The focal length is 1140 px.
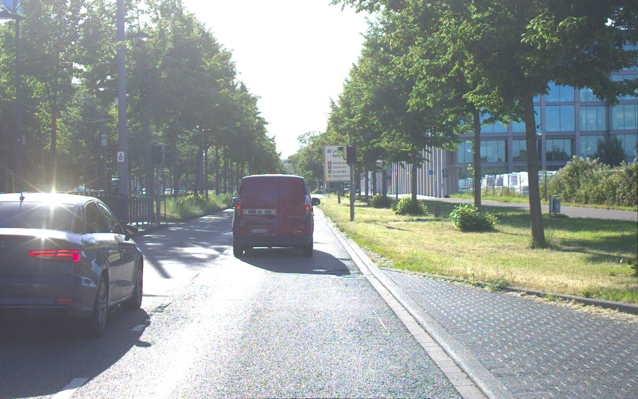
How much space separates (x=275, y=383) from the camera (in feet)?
29.6

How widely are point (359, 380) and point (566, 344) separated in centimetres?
254

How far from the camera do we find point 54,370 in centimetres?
953

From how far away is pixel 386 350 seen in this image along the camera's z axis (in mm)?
10860

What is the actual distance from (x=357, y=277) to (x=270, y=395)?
1233cm

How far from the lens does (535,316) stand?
13.0 meters

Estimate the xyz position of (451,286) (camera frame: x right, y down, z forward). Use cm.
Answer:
(205, 138, 1735)

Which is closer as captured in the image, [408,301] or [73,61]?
[408,301]

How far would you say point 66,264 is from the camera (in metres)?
9.99

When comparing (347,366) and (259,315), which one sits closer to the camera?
(347,366)

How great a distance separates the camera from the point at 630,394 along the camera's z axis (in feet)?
26.7

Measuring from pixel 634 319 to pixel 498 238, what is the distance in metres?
21.4

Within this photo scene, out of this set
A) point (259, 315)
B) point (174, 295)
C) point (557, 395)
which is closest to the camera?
point (557, 395)

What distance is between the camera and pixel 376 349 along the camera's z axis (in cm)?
1102

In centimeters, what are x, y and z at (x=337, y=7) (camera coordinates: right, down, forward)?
(51, -456, 2786)

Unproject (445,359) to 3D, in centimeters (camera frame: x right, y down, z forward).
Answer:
(116, 146, 1021)

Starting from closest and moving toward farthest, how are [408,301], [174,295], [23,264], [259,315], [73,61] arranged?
[23,264], [259,315], [408,301], [174,295], [73,61]

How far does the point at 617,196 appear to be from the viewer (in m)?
59.0

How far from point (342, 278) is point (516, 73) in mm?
10754

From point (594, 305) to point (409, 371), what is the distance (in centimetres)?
443

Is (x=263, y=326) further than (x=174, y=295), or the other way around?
(x=174, y=295)

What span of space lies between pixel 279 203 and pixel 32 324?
555 inches

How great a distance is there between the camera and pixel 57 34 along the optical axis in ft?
87.0
